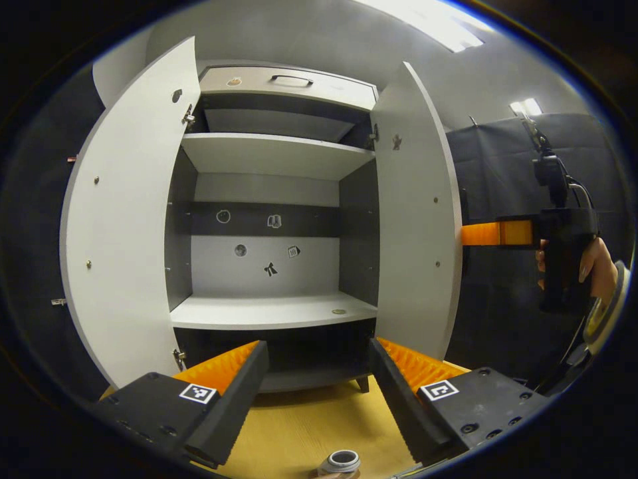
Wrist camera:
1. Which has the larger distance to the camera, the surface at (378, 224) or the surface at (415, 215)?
The surface at (378, 224)
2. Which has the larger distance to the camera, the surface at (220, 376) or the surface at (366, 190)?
The surface at (366, 190)
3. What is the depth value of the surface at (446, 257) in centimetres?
About 29 cm
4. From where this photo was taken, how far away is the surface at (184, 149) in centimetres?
About 42 cm
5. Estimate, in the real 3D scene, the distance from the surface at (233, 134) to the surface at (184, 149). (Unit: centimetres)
About 14 cm
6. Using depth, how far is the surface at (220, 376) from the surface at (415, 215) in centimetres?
About 39 cm
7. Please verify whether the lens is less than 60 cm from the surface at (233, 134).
Yes
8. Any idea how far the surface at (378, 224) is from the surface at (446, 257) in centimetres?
About 23 cm
